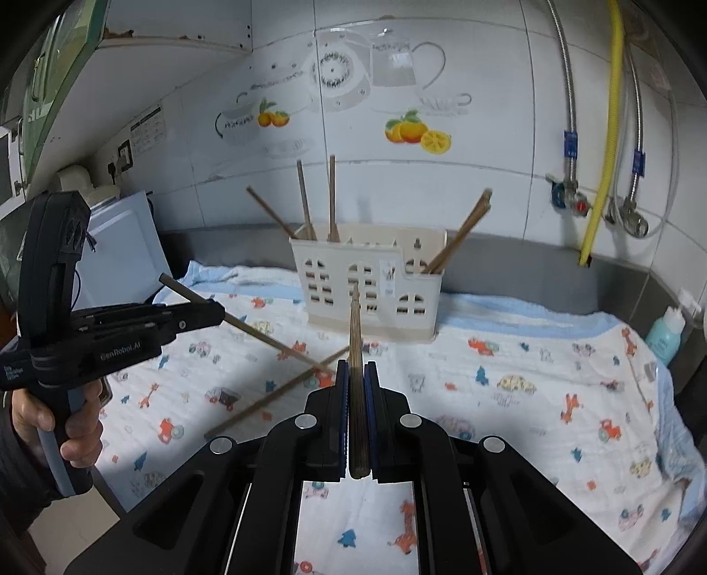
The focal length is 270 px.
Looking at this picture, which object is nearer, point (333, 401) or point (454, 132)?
point (333, 401)

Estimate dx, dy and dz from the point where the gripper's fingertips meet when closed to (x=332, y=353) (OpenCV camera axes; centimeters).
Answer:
(-2.9, 3.5, 23.7)

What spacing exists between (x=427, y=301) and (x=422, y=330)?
0.155 feet

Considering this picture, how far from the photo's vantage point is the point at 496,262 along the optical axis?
392 mm

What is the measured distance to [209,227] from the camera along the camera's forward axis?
0.553 m

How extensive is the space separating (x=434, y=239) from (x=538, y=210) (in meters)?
0.202

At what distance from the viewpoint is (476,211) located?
207mm

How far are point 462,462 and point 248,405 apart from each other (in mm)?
295

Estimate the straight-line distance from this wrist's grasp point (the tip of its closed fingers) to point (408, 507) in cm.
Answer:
16.9

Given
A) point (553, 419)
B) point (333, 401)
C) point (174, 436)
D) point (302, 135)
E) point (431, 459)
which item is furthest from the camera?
point (302, 135)

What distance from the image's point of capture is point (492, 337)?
36.2 centimetres

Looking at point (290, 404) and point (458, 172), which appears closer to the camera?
point (290, 404)

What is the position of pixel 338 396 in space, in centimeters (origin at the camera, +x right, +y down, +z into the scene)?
(-0.5, 3.4, 9.2)

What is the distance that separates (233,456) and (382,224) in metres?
0.430

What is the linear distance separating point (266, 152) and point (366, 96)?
204 millimetres

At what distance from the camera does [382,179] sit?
402 mm

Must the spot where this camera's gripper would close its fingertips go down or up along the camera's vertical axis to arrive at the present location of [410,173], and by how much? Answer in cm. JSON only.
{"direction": "up", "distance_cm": 23.3}

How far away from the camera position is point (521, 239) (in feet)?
1.232

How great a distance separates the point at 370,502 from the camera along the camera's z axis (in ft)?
0.652

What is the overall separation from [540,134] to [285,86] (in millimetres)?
413

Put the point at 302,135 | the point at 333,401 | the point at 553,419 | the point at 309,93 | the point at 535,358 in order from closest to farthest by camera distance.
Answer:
the point at 333,401, the point at 553,419, the point at 535,358, the point at 309,93, the point at 302,135

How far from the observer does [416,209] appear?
413 millimetres

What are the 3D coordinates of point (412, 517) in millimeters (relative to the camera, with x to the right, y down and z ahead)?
(53, 193, 182)

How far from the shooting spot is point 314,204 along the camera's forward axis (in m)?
0.460

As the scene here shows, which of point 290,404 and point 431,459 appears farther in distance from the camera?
point 290,404

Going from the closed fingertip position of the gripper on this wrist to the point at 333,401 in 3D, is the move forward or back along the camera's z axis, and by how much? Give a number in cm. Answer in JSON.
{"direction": "back", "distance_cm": 4.0}

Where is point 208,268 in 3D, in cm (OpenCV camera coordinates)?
(-33.6, -7.5, 56.8)
